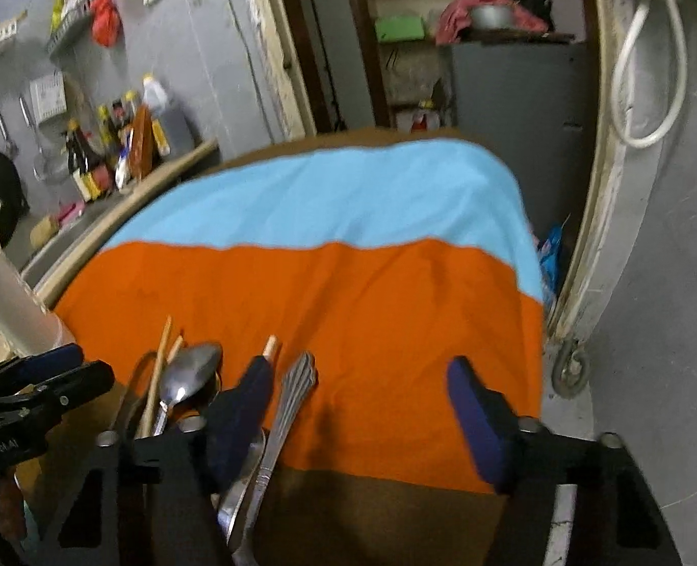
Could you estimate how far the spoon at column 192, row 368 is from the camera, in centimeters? Maybe 17.3 cm.
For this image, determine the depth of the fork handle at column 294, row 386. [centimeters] Somewhere near 15.7 cm.
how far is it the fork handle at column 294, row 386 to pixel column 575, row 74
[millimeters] About 1093 mm apart.
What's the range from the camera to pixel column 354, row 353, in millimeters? 170 mm.
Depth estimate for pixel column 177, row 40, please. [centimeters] Estimated at 51.2 cm.
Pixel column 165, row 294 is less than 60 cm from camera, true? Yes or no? yes
